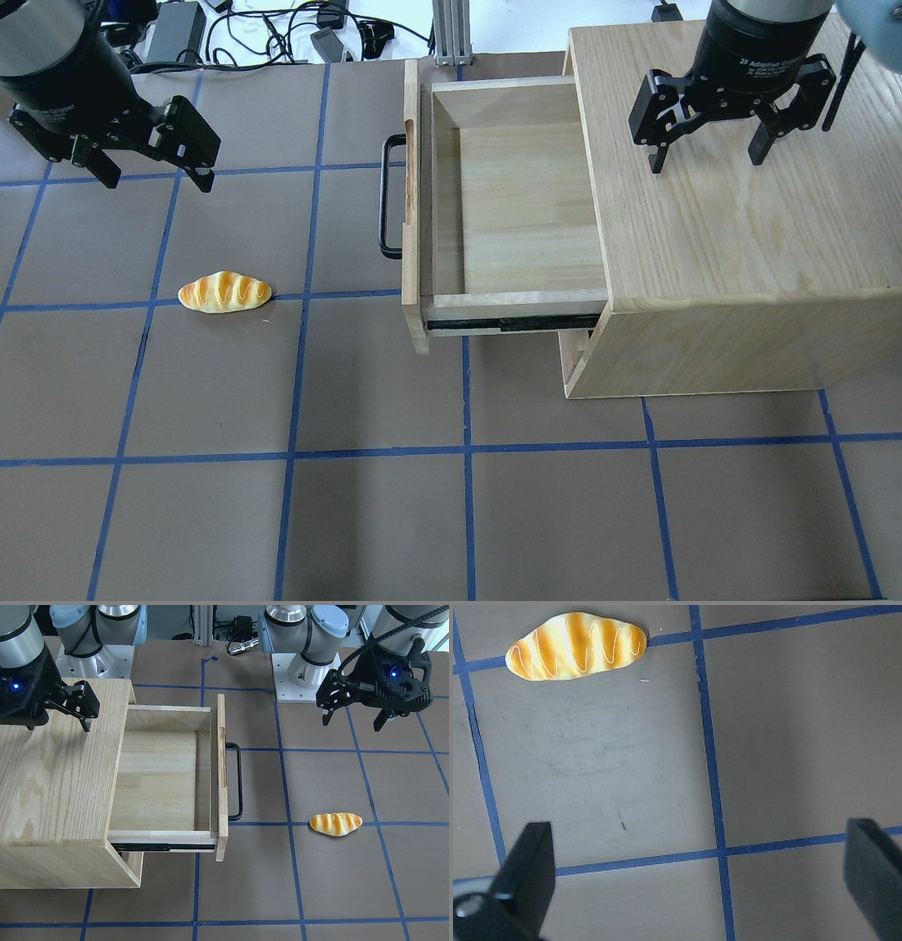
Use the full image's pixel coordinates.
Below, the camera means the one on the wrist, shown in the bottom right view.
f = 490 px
Would you say the toy bread roll located at (575, 645) is left or right of the gripper? left
How far should I advance the hand so its fingertips are level with the toy bread roll located at (575, 645), in cm? Digits only. 30.6
To point my fingers straight at the toy bread roll located at (575, 645), up or down in my image? up
